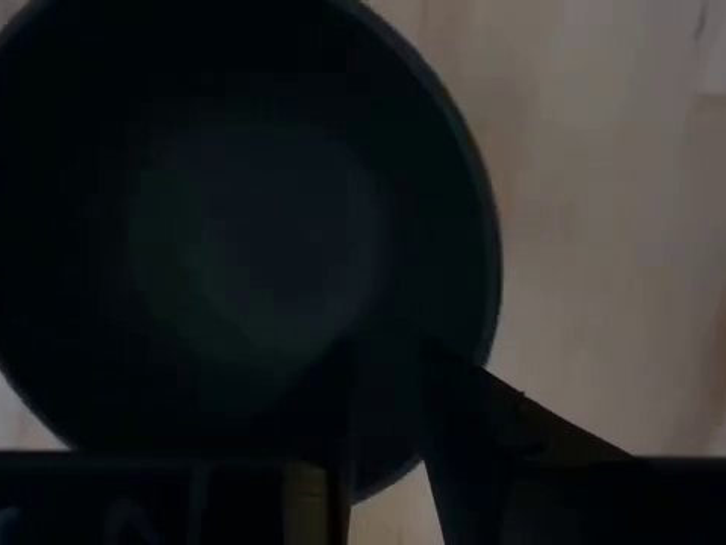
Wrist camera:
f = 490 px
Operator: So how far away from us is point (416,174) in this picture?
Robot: 15.5 cm
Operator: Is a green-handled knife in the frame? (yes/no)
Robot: No
